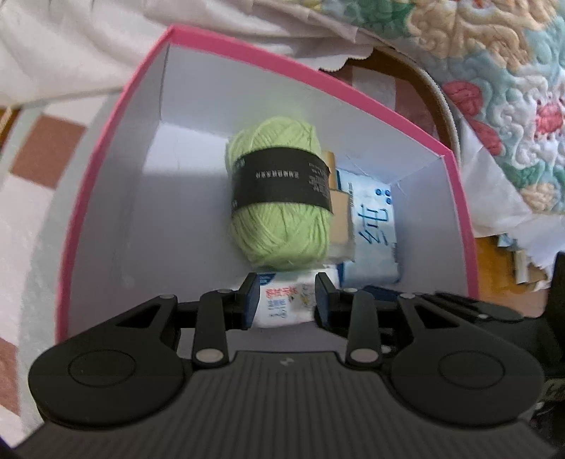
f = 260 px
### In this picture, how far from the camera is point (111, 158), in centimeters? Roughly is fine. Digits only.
10

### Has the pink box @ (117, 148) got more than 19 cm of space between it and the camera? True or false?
False

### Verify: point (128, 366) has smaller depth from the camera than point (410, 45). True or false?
True

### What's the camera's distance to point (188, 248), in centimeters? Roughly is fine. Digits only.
19

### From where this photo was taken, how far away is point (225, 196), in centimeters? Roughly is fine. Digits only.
22

